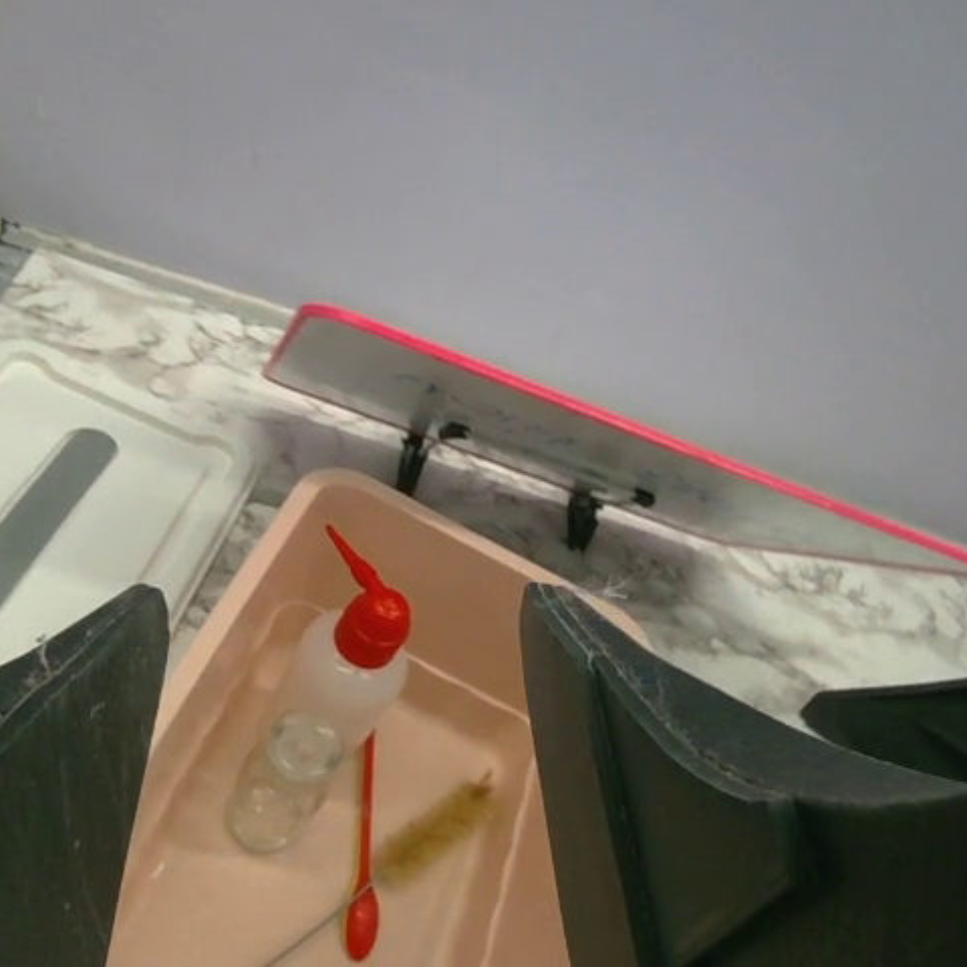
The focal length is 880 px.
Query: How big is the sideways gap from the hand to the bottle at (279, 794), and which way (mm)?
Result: Looks like 47 millimetres left.
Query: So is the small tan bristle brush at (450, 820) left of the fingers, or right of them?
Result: Right, that's it.
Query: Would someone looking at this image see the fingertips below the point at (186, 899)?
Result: No.
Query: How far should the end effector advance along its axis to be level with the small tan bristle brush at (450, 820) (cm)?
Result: Around 10.1 centimetres to go.
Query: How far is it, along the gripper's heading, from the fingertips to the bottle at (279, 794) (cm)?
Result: Looks like 8.0 centimetres.
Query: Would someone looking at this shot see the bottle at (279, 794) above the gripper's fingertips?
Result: No.
